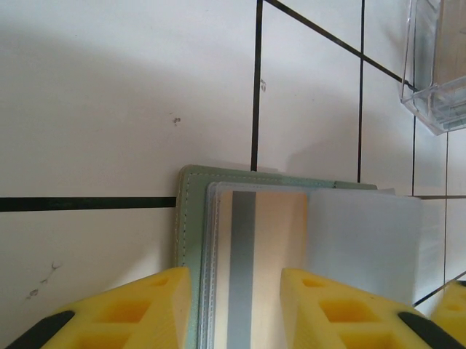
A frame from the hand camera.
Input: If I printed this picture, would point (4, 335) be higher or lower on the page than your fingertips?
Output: lower
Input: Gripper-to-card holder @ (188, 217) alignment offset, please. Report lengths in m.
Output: left: 0.018 meters; up: 0.009 meters
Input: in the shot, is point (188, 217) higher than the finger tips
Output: yes
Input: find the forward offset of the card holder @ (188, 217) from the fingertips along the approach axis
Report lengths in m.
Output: approx. 0.023 meters
